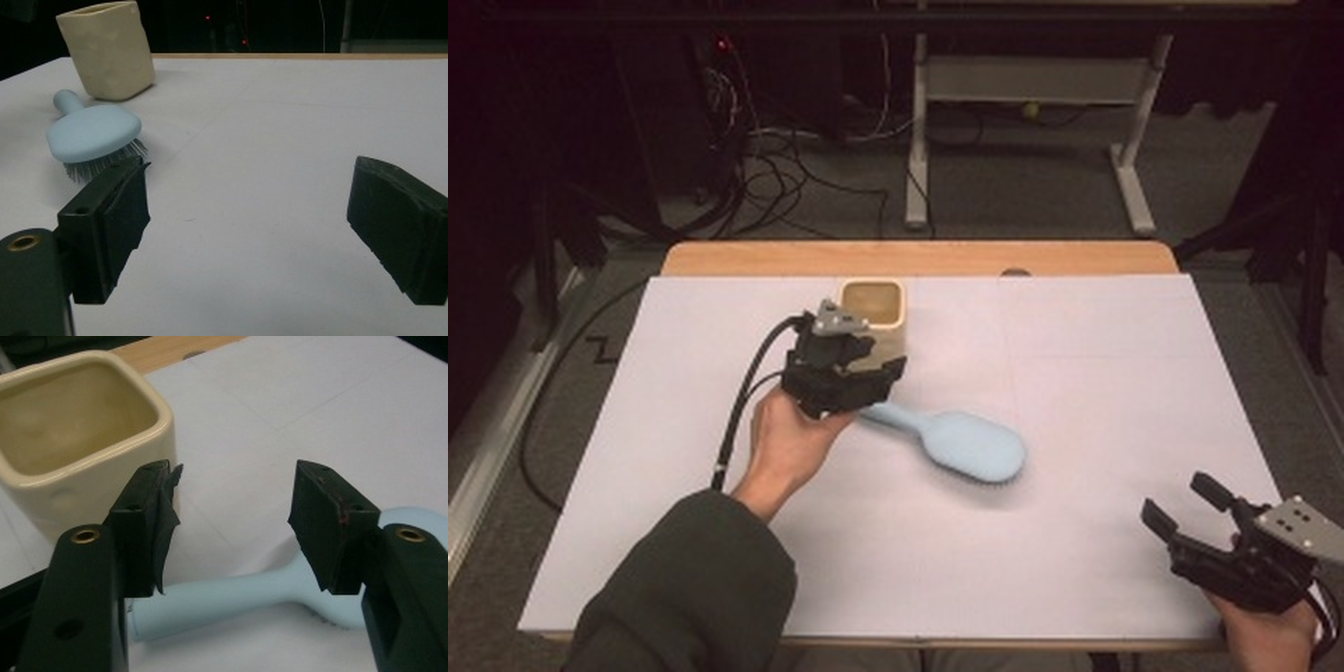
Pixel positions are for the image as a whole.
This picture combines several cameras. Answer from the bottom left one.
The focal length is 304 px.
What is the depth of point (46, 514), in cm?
13.2
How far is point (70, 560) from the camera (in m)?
0.066
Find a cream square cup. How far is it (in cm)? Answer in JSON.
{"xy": [72, 434], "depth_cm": 19.4}
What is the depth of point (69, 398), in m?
0.179
